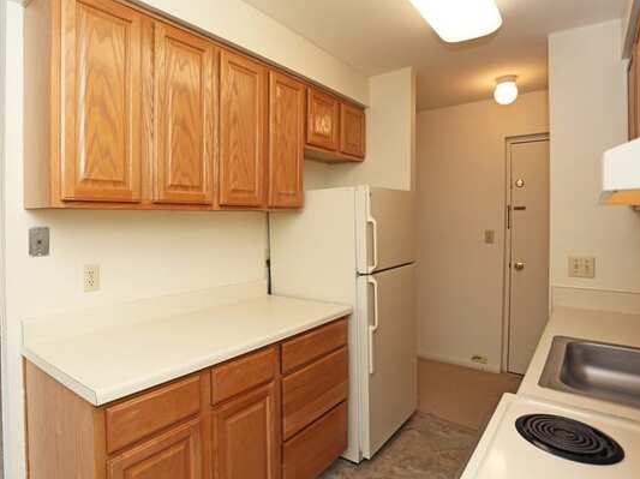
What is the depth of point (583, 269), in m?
2.205
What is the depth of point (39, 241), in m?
1.613
